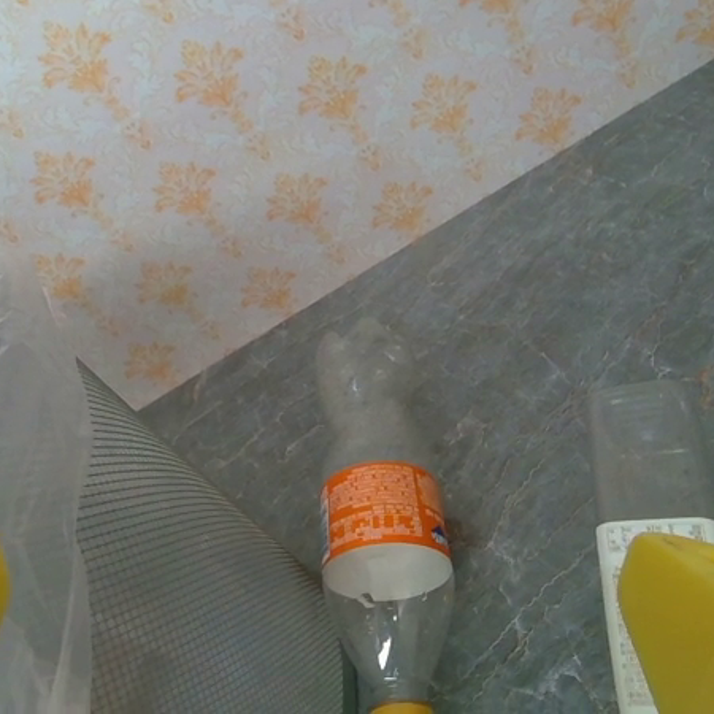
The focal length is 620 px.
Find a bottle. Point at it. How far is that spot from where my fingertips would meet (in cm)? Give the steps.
Where the fingertips would meet: at (313, 561), depth ≈ 9.3 cm
Bottle: at (387, 567), depth ≈ 30.8 cm
Forward = object depth - fingertip depth = 30.8 - 9.3 = 21.5 cm
Right of the fingertips ≈ 3.8 cm
Down from the fingertips ≈ 8.4 cm
Total distance = sqrt(forward^2 + right^2 + down^2) = sqrt(21.5^2 + 3.8^2 + 8.4^2) = 23.4 cm
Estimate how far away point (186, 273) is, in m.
0.56
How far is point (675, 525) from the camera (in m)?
0.24
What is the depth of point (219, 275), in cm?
56.6
